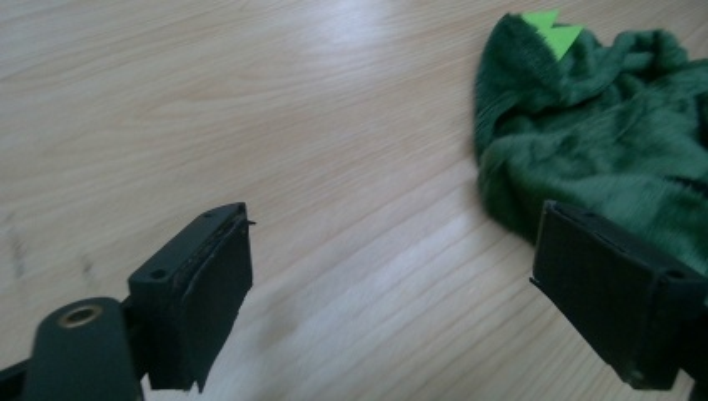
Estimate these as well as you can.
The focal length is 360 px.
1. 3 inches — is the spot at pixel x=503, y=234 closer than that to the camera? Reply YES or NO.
NO.
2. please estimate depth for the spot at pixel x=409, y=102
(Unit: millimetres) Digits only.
189
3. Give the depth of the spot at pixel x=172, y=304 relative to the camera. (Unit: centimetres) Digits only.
6.3
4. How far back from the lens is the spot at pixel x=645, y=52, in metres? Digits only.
0.194
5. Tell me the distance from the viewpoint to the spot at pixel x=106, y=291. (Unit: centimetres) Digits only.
13.4
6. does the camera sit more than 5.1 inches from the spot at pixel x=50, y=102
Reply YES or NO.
YES.
